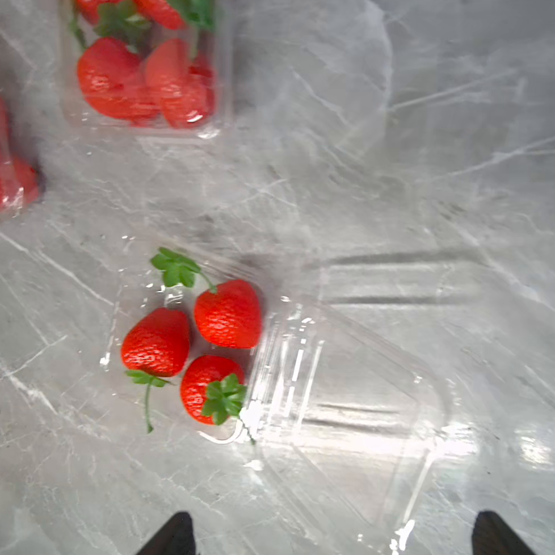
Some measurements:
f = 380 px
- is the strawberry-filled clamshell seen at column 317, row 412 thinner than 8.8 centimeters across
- Nope
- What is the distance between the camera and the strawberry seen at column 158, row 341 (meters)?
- The estimated depth of the strawberry seen at column 158, row 341 from the camera is 0.23 meters.
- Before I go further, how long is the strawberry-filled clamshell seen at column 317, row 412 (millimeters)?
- The overall length of the strawberry-filled clamshell seen at column 317, row 412 works out to 235 millimeters.
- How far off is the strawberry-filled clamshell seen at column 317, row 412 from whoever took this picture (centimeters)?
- From where the picture was taken, the strawberry-filled clamshell seen at column 317, row 412 is about 25 centimeters away.
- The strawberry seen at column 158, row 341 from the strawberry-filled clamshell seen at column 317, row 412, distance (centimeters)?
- Taking depth into account, the strawberry seen at column 158, row 341 and the strawberry-filled clamshell seen at column 317, row 412 are 11 centimeters apart.
